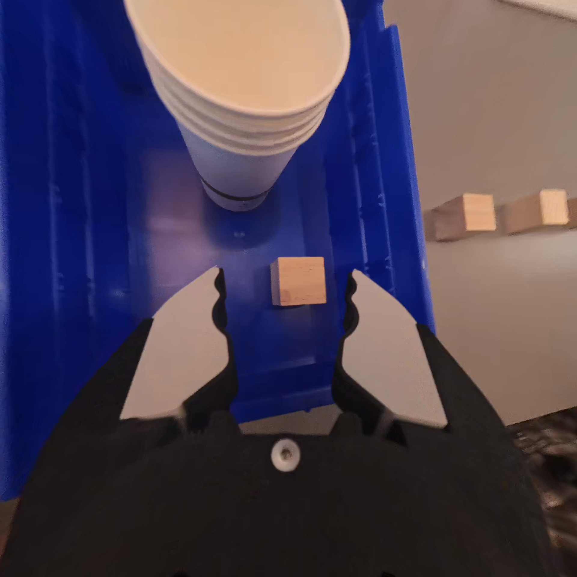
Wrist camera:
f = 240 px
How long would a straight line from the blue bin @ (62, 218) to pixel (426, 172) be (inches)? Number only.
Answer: 13.4
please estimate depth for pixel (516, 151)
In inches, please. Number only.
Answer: 12.8
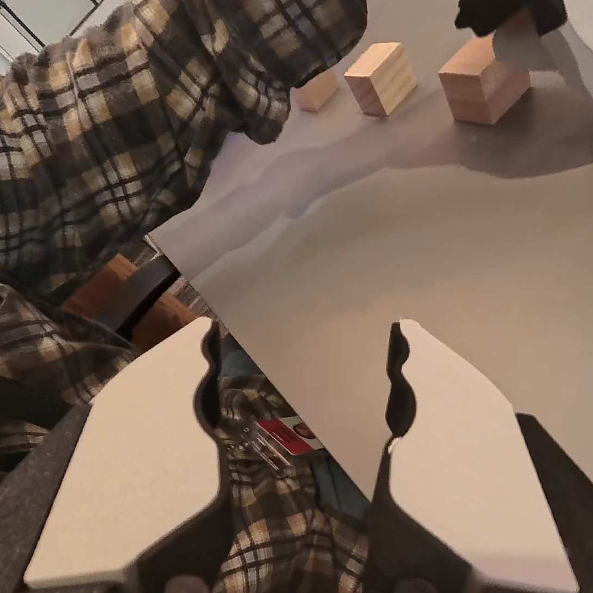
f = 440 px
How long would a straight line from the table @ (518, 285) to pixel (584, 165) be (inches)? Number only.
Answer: 3.3
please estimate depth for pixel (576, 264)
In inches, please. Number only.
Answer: 8.8
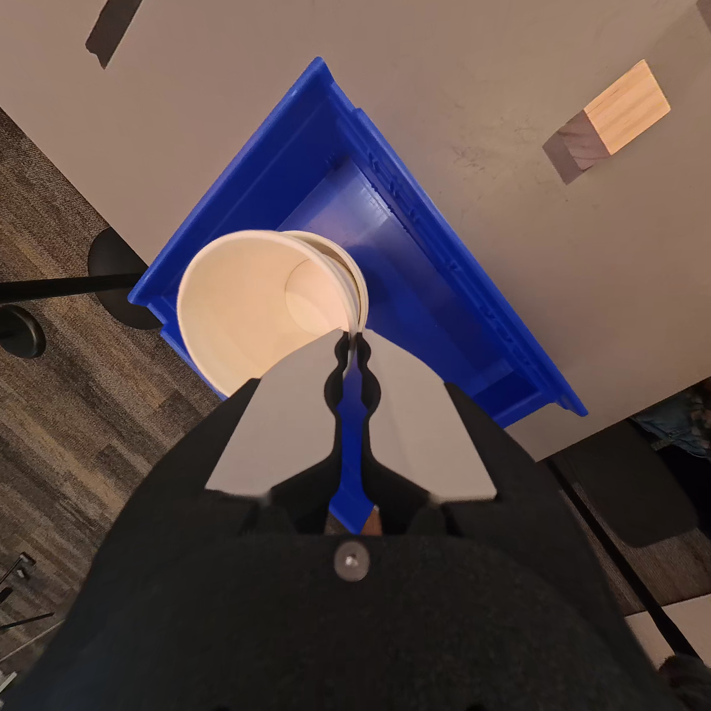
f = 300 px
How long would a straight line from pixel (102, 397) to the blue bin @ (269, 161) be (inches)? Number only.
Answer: 65.6
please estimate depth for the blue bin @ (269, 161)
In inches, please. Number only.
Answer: 8.2
